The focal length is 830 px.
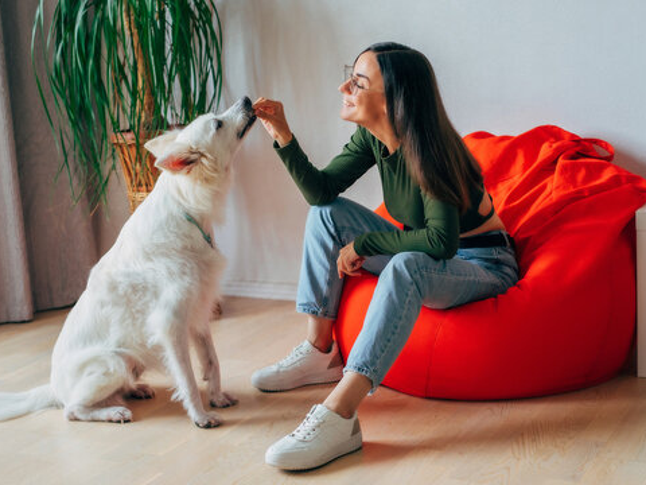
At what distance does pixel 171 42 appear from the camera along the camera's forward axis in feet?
10.6

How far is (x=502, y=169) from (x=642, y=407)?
97 cm

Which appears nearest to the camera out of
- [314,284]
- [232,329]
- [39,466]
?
[39,466]

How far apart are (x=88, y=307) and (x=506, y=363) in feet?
3.66

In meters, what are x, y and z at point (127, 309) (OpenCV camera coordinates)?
(-0.52, 0.18, 2.20)

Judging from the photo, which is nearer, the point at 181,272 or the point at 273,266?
the point at 181,272

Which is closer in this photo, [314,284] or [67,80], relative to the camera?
[314,284]

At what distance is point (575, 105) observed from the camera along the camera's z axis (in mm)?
2899

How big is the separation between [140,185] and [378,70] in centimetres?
157

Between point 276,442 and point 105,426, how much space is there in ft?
1.73

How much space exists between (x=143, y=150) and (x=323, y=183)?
1157mm

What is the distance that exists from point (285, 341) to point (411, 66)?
1.22 metres

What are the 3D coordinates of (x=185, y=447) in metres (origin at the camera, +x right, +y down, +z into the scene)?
(-0.34, 0.50, 2.03)

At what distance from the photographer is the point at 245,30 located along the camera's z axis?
135 inches

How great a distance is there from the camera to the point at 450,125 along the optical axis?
2038 millimetres

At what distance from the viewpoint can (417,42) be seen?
311 centimetres

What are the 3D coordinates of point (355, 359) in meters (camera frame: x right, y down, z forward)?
(0.08, 0.27, 1.93)

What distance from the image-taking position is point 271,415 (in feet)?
7.30

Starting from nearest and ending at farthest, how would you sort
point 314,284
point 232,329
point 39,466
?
point 39,466
point 314,284
point 232,329

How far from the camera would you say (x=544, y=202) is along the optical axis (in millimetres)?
2534

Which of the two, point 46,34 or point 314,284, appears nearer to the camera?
point 314,284

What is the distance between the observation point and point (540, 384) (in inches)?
86.6

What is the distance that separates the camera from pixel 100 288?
2223mm
